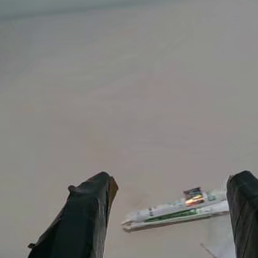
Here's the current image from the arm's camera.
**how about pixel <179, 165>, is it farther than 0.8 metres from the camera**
no

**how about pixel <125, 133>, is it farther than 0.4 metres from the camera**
yes

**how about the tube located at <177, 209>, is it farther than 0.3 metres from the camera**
yes

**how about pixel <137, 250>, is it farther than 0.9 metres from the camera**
no

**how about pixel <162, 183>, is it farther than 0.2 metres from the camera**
yes

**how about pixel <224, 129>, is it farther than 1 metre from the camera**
no

